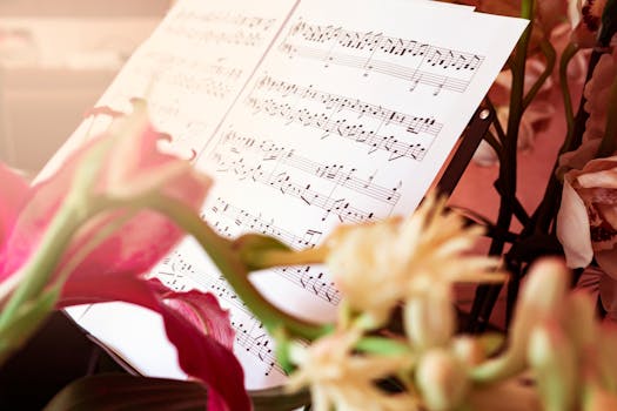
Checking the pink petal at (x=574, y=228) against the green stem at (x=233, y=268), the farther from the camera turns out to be the pink petal.
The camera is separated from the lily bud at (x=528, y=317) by 43.1 cm.
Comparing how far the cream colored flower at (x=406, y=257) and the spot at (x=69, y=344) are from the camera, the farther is the spot at (x=69, y=344).
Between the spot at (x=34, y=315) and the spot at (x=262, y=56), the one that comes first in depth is the spot at (x=34, y=315).
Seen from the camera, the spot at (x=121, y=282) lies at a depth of 58.4 cm.
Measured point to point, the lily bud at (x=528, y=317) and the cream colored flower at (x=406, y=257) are 4.8 cm apart.
